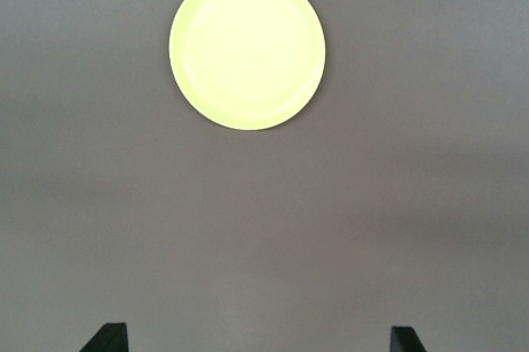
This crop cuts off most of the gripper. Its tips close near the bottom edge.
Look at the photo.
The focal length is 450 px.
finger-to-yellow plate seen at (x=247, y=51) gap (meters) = 0.435
